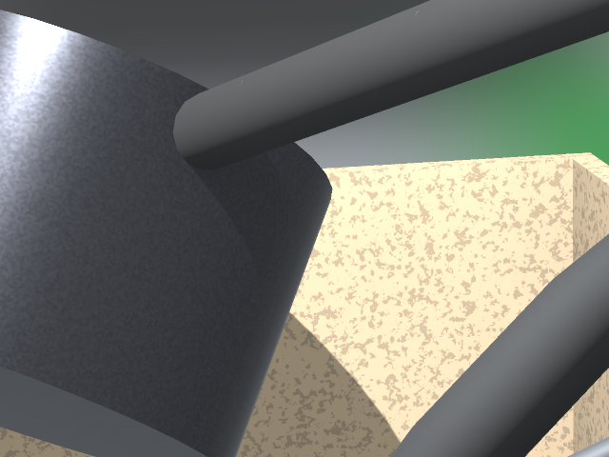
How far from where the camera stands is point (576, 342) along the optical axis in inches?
10.02

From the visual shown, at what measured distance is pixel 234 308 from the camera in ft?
2.023

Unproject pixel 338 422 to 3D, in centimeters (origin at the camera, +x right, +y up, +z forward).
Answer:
(1.3, -7.2, 78.9)

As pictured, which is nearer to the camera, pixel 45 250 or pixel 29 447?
pixel 45 250

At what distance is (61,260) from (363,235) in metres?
0.211

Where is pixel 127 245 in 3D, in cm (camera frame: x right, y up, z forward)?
(-4.9, -0.5, 59.0)

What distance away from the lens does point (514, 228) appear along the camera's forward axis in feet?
2.564

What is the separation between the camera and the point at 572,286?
0.257 meters

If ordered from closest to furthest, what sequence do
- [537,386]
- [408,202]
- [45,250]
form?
[537,386]
[45,250]
[408,202]

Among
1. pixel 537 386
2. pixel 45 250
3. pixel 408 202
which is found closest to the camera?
pixel 537 386

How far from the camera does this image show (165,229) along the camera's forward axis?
23.45 inches

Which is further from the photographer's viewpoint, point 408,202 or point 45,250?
point 408,202

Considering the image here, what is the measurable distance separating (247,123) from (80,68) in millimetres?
54

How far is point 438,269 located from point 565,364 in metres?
0.527

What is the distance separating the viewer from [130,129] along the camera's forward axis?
59.2 cm

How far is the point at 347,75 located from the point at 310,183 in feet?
0.348

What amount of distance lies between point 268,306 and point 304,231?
1.06 inches

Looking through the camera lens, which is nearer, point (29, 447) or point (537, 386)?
point (537, 386)

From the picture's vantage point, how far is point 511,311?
0.789m

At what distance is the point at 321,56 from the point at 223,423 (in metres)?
0.131

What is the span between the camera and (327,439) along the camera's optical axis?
790 mm

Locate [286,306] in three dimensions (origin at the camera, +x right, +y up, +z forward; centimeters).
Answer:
(-0.5, -2.4, 65.2)

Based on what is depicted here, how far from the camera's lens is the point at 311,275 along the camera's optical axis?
0.775 m
